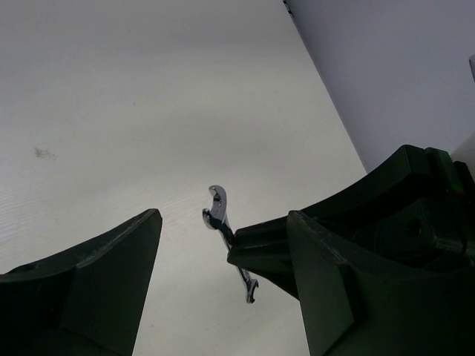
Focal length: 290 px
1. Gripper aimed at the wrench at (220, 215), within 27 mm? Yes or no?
Yes.
